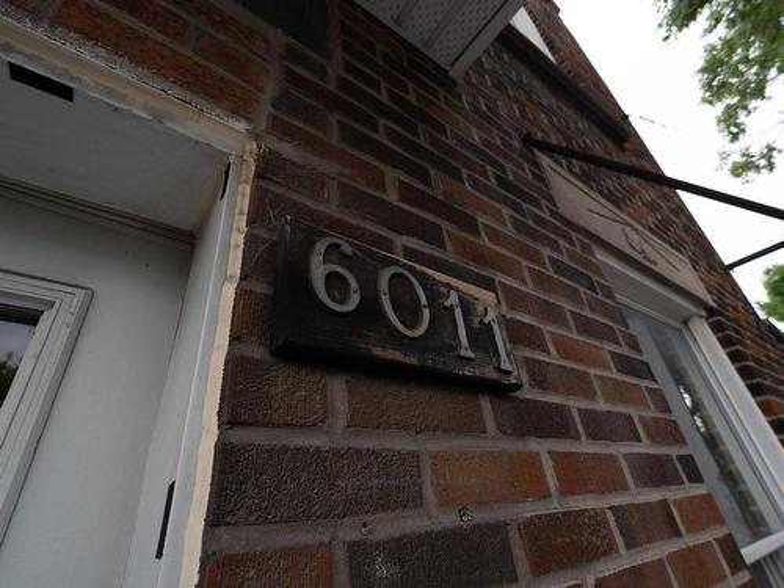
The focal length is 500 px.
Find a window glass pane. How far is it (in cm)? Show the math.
Pixel: (701, 427)
Endpoints: (651, 317), (754, 540)
Apparent size = sqrt((754 - 651)^2 + (540 - 317)^2) = 246 px
Real size ≈ 81.6 cm
Depth = focal length * real size / apparent size = 500 * 81.6 / 246 = 165.9 cm
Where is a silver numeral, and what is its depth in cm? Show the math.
Pixel: (333, 268)
Endpoints: (322, 239), (344, 312)
Apparent size = sqrt((344 - 322)^2 + (312 - 239)^2) = 76 px
Real size ≈ 8.3 cm
Depth = focal length * real size / apparent size = 500 * 8.3 / 76 = 54.6 cm
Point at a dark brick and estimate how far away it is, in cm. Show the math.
Pixel: (309, 483)
Endpoints: (214, 486), (419, 480)
Apparent size = sqrt((419 - 214)^2 + (486 - 480)^2) = 205 px
Real size ≈ 18.7 cm
Depth = focal length * real size / apparent size = 500 * 18.7 / 205 = 45.6 cm
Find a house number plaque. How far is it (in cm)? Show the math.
Pixel: (381, 311)
Endpoints: (278, 273), (513, 358)
Apparent size = sqrt((513 - 278)^2 + (358 - 273)^2) = 250 px
Real size ≈ 28.6 cm
Depth = focal length * real size / apparent size = 500 * 28.6 / 250 = 57.2 cm
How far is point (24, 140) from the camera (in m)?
0.56
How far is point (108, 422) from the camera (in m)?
0.57
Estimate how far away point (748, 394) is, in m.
1.80
